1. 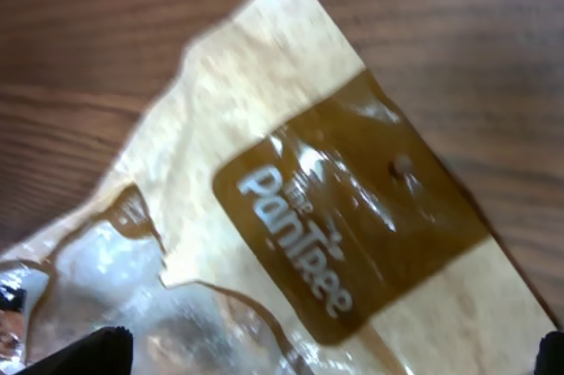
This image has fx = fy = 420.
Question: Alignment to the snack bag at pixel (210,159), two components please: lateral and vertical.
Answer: Left by 4.7 centimetres / up by 1.9 centimetres

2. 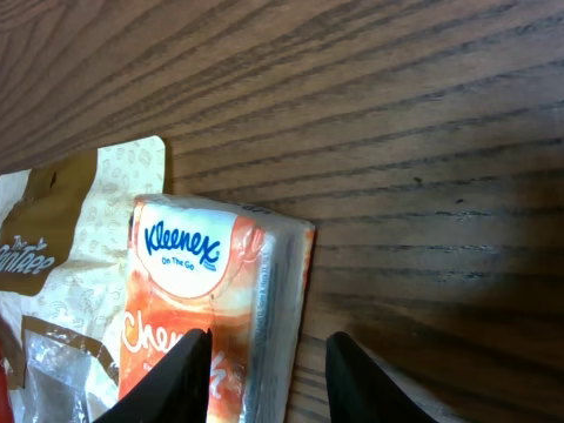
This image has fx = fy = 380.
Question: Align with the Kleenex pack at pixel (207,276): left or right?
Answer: Left

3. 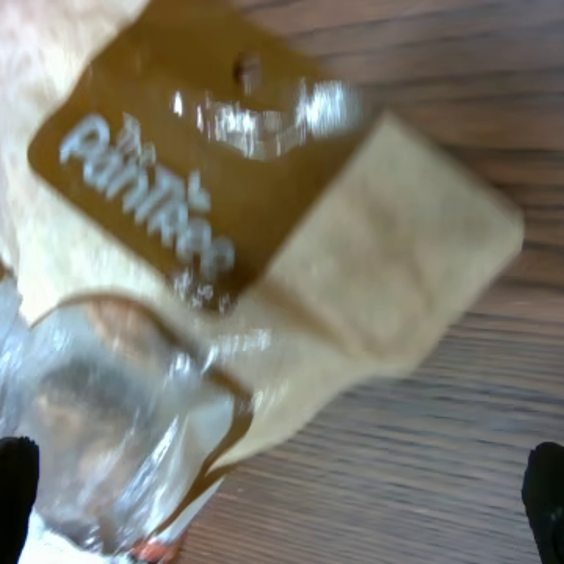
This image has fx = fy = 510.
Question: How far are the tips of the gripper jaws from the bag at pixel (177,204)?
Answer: 6.9 centimetres

